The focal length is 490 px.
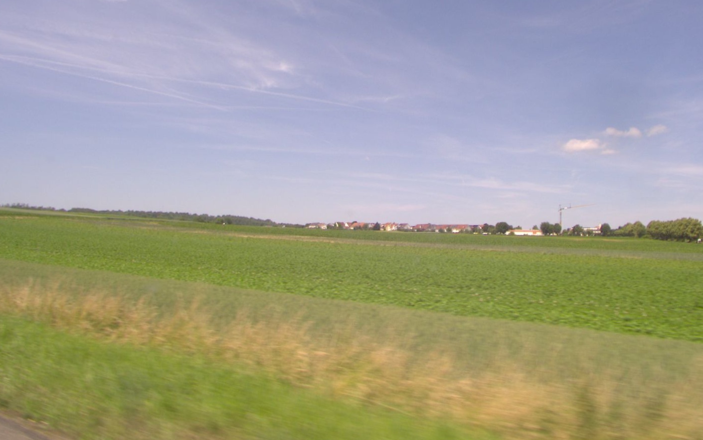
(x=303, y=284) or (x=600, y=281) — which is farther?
(x=600, y=281)

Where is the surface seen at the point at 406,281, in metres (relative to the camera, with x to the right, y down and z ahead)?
(3.13, 3.31, 27.40)

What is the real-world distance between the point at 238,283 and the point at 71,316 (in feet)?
51.4

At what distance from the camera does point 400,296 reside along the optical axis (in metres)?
20.3

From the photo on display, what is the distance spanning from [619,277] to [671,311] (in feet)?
48.5

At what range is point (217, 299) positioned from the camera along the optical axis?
16445 mm

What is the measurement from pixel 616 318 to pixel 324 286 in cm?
1244

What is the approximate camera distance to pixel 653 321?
15.3 m

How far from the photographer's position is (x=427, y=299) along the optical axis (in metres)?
20.1

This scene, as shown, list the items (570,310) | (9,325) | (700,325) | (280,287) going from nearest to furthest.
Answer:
(9,325), (700,325), (570,310), (280,287)

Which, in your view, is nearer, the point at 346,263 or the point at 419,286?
the point at 419,286

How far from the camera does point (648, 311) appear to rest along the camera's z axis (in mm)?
17530

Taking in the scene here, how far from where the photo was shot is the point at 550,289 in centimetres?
2421

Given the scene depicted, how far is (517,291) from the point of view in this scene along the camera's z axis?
23118mm

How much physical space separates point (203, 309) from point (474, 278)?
59.1 ft

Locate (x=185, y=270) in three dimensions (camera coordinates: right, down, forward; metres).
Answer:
(-9.34, 2.80, 29.21)

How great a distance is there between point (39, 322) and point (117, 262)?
28402 millimetres

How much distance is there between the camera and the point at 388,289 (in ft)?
75.4

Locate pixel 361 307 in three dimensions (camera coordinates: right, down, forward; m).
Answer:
(0.37, 2.71, 16.00)

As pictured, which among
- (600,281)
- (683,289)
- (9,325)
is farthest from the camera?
(600,281)

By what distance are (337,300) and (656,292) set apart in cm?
1673

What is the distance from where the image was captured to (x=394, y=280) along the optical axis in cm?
2799

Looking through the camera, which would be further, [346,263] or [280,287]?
[346,263]
